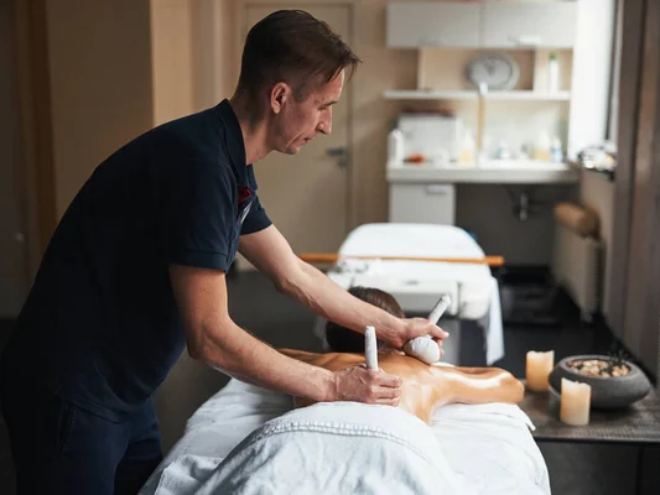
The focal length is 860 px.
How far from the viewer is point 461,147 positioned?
564 centimetres

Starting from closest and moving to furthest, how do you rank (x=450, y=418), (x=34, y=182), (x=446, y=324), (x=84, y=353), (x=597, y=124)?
(x=84, y=353) < (x=450, y=418) < (x=446, y=324) < (x=34, y=182) < (x=597, y=124)

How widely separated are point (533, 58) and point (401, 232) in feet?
7.20

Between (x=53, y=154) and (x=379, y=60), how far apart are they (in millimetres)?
2402

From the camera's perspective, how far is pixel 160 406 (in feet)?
10.7

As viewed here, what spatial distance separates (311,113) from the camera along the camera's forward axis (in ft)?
4.46

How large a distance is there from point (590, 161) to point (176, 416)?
112 inches

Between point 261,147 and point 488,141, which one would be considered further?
point 488,141

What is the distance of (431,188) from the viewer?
5252mm

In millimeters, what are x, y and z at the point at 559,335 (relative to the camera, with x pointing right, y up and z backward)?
(1140, -441, -4285)

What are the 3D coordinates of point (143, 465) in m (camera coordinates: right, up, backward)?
(-0.35, -0.41, -1.62)

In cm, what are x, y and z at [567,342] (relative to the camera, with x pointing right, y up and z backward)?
(115, -46, -417)

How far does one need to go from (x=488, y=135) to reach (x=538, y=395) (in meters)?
3.71

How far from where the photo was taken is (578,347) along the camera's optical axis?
409cm

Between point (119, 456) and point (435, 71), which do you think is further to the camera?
point (435, 71)

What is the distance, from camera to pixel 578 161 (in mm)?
5181

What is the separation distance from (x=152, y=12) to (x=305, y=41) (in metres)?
2.83

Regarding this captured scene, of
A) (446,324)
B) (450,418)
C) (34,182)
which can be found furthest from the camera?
(34,182)

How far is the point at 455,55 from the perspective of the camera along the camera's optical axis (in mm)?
5636

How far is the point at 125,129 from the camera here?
4051 mm

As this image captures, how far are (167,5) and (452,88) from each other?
7.21 feet

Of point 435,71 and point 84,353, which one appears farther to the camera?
point 435,71

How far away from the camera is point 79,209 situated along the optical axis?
1357mm
